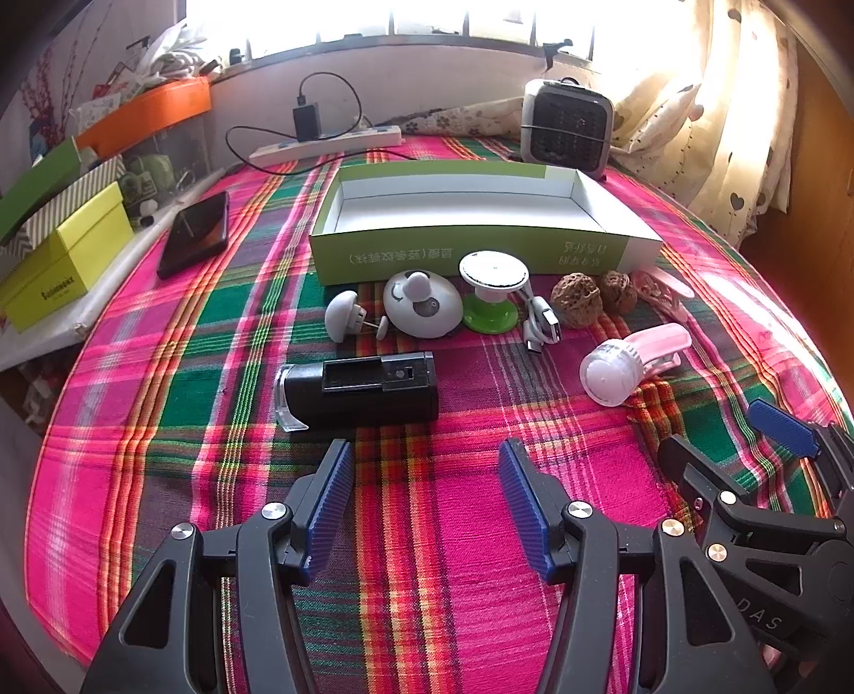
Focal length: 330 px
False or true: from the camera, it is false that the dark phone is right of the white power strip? True
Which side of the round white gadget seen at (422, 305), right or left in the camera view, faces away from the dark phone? Right
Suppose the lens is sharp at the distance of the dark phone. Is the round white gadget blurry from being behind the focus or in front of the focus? In front of the focus
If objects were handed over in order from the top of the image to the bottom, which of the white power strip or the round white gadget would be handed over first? The white power strip
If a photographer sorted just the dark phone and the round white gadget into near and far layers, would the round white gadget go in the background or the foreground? The foreground
